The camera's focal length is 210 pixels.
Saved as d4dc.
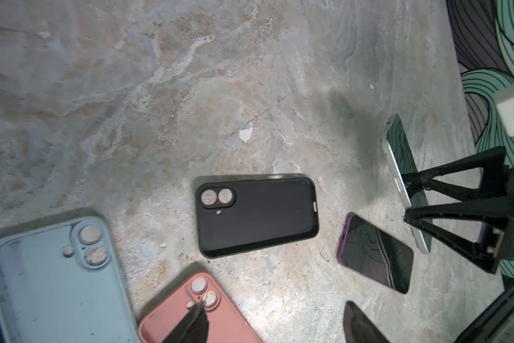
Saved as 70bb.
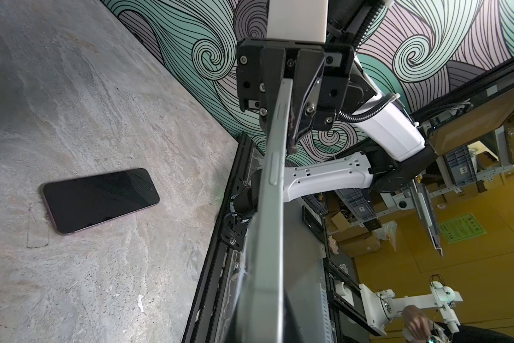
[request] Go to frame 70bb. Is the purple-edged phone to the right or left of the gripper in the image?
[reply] Left.
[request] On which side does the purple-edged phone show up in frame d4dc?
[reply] Right.
